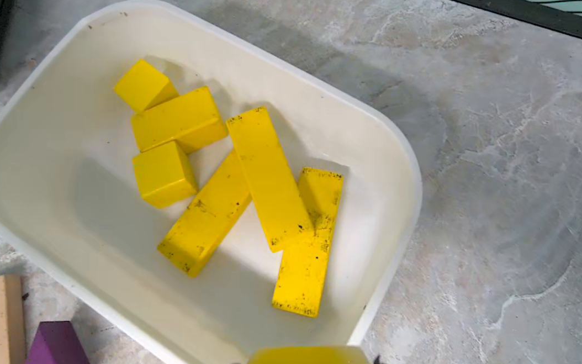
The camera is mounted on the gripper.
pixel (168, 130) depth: 260 millimeters
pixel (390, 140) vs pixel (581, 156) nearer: pixel (390, 140)
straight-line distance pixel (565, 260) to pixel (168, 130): 285 millimeters
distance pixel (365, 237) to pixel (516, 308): 107 millimeters
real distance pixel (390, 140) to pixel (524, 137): 135 millimeters
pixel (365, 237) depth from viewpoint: 256 millimeters
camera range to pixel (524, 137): 277 millimeters
